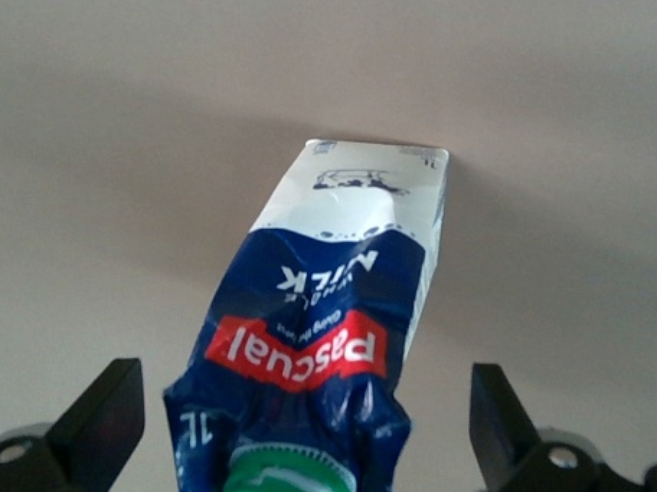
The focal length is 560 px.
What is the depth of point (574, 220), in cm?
28.7
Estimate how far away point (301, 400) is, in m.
0.135
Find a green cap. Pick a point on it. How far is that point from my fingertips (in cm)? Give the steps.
Where the fingertips would meet: at (312, 376), depth ~ 16.4 cm
Green cap: at (277, 479), depth ~ 11.8 cm
Ahead = object depth - fingertip depth = 11.8 - 16.4 = -4.6 cm
Right of the fingertips ~ -0.5 cm
Down from the fingertips ~ 0.6 cm
Total distance = sqrt(ahead**2 + right**2 + down**2) = sqrt((-4.6)**2 + (-0.5)**2 + 0.6**2) = 4.7 cm
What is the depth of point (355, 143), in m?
0.289
